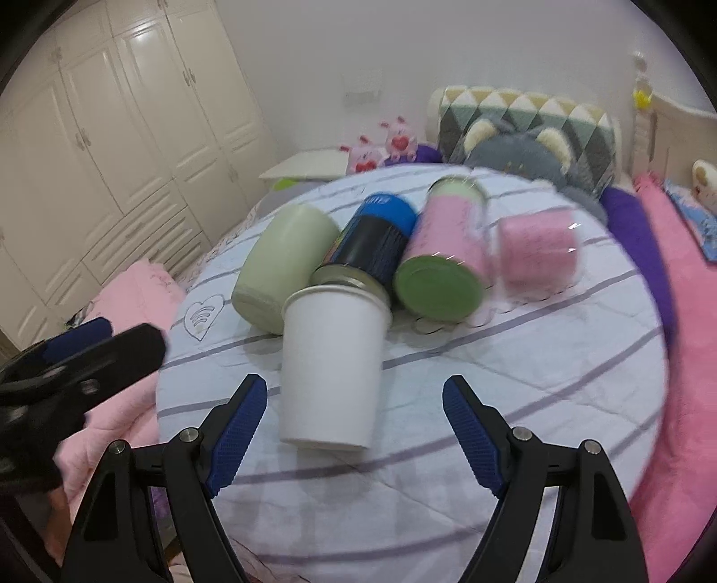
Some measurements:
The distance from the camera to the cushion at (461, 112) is 75.1 cm.
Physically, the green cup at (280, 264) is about 11.8 cm in length.
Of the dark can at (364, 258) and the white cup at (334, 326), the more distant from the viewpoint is the dark can.
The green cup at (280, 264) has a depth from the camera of 21.3 cm.
